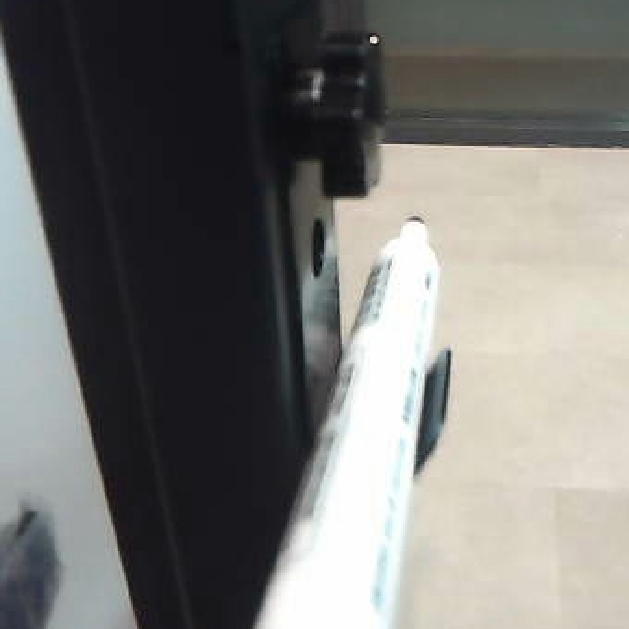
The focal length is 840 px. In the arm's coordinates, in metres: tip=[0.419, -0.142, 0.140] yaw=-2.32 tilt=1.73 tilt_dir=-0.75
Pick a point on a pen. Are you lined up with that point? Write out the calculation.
Pen: pixel (365, 446)
Where the gripper would land if lowered vertically: (363, 577)
Error right in the picture ~ -0.002 m
Error up in the picture ~ 0.023 m
Picture right, in the arm's axes = (cos(yaw), sin(yaw)) = (cos(-2.32), sin(-2.32)) = (-0.681, -0.732)
Picture up, in the arm's axes = (-sin(yaw), cos(yaw)) = (0.732, -0.681)
Move = error right * picture right + error up * picture up = -0.002 * (-0.681, -0.732) + 0.023 * (0.732, -0.681) = (0.018, -0.014) m
New position = tip + move = (0.419, -0.142) + (0.018, -0.014) = (0.437, -0.156) m
Length of the move = sqrt(0.018**2 + (-0.014)**2) = 0.023 m
Lined up (within 0.02 m)? 0.023 >= 0.02, so no
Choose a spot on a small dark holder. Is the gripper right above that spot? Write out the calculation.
Small dark holder: pixel (430, 404)
Where the gripper would land if lowered vertically: (363, 577)
Error right in the picture ~ 0.007 m
Error up in the picture ~ 0.039 m
Picture right, in the arm's axes = (cos(yaw), sin(yaw)) = (cos(-2.32), sin(-2.32)) = (-0.681, -0.732)
Picture up, in the arm's axes = (-sin(yaw), cos(yaw)) = (0.732, -0.681)
Move = error right * picture right + error up * picture up = 0.007 * (-0.681, -0.732) + 0.039 * (0.732, -0.681) = (0.024, -0.032) m
New position = tip + move = (0.419, -0.142) + (0.024, -0.032) = (0.443, -0.174) m
Length of the move = sqrt(0.024**2 + (-0.032)**2) = 0.040 m
Lined up (within 0.02 m)? 0.040 >= 0.02, so no
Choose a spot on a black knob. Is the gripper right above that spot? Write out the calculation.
Black knob: pixel (333, 106)
Where the gripper would land if lowered vertically: (363, 577)
Error right in the picture ~ -0.005 m
Error up in the picture ~ 0.029 m
Picture right, in the arm's axes = (cos(yaw), sin(yaw)) = (cos(-2.32), sin(-2.32)) = (-0.681, -0.732)
Picture up, in the arm's axes = (-sin(yaw), cos(yaw)) = (0.732, -0.681)
Move = error right * picture right + error up * picture up = -0.005 * (-0.681, -0.732) + 0.029 * (0.732, -0.681) = (0.025, -0.016) m
New position = tip + move = (0.419, -0.142) + (0.025, -0.016) = (0.444, -0.158) m
Length of the move = sqrt(0.025**2 + (-0.016)**2) = 0.030 m
Lined up (within 0.02 m)? 0.030 >= 0.02, so no
